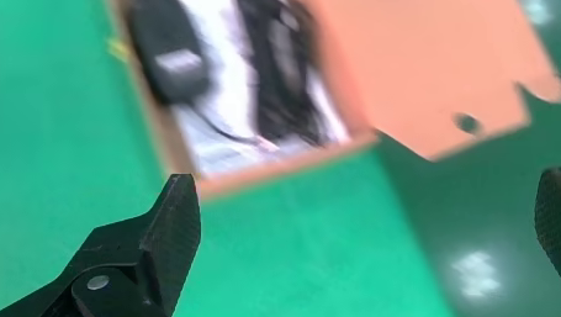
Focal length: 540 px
> How far into the scene is the box at <226, 180>, counting from the camera?
About 42.9 centimetres
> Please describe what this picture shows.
A blurry view past dark gripper fingers shows an open cardboard box holding black items and a cable, resting on a green surface.
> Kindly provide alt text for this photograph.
An open cardboard box with black items inside, seen from above between gripper fingers.
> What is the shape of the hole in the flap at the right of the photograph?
The hole is round.
> Quick one: depth of pixel <192, 132>?
About 47.5 centimetres
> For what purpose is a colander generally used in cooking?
A colander is generally used to drain liquid from foods such as pasta or washed vegetables.
> Range to pixel <498, 96>?
About 51.0 centimetres
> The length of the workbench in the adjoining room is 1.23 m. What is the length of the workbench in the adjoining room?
The workbench in the adjoining room is 1.23 m long.
